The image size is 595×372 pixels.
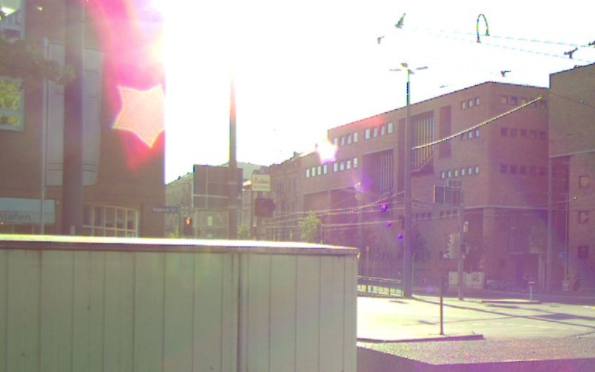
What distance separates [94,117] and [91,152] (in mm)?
4786

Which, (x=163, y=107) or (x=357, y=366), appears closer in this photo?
(x=357, y=366)

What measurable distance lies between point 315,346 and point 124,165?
15718 mm

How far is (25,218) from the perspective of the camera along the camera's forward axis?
90.1ft

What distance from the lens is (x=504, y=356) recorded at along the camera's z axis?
12.8 m

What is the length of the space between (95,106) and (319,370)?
14.5m

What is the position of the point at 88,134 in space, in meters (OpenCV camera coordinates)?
(-5.92, -1.35, 23.48)

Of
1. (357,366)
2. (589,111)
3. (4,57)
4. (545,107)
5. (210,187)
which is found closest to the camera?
(357,366)

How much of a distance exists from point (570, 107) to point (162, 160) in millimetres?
54521

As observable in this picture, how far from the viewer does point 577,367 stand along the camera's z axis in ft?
36.8

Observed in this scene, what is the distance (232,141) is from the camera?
3369 centimetres

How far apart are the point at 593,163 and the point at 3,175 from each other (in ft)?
189

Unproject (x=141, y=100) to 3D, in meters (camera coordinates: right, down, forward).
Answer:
(-5.43, -2.89, 28.90)

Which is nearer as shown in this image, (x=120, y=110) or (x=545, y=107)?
(x=120, y=110)

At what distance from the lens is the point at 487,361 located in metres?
12.0

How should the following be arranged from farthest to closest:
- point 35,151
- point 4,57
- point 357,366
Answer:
point 35,151 → point 4,57 → point 357,366

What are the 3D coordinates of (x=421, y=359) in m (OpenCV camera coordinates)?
(2.09, 2.83, 12.61)

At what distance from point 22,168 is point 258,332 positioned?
12.3 metres

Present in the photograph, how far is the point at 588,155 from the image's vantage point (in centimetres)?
7086

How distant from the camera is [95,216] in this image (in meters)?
29.1

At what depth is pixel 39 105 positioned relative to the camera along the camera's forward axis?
23.3 meters

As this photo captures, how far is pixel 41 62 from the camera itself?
14491mm

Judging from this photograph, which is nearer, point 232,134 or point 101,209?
point 101,209
